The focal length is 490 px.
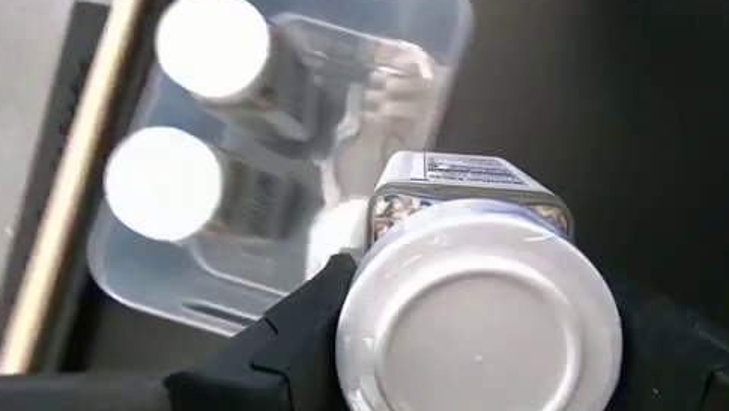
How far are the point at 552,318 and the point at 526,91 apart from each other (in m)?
0.27

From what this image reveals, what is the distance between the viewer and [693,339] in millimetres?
62

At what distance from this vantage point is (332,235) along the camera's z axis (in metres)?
0.30

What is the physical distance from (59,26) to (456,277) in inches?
14.48

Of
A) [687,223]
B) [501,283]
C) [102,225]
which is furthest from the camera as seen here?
[687,223]

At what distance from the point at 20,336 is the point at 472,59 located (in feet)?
1.05

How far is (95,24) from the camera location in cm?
33.6

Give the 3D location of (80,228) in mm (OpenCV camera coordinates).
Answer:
(-172, 14, 314)

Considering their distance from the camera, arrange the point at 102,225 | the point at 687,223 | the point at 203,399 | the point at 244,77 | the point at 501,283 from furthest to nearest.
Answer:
1. the point at 687,223
2. the point at 102,225
3. the point at 244,77
4. the point at 501,283
5. the point at 203,399

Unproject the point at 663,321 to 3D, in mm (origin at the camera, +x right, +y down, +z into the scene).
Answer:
(44, 17, 68)

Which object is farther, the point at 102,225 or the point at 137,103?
the point at 137,103

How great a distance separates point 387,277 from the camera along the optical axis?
7.1 cm

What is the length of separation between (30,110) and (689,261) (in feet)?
1.42

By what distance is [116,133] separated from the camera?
32.5 centimetres

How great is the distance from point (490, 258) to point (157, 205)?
0.547 feet

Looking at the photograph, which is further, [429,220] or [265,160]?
[265,160]

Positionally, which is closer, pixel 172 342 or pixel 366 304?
pixel 366 304

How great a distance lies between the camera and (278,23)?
1.042ft

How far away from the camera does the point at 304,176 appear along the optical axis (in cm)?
30.9

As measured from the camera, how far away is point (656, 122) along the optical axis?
0.30 metres

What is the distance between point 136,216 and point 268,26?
0.307 feet

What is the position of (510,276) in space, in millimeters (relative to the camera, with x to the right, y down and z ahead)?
(21, 10, 68)

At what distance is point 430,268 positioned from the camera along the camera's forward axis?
0.07m
